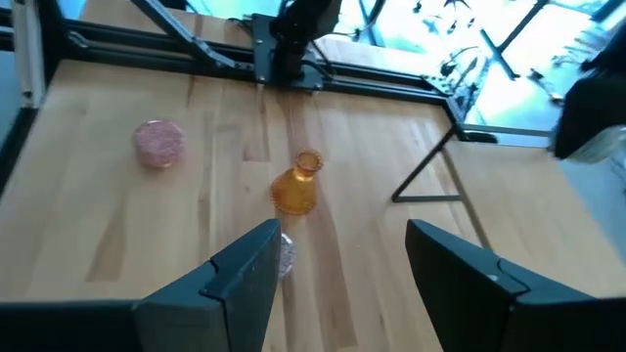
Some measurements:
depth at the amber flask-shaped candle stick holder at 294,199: 45.1 cm
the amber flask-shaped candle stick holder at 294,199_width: 5.5 cm
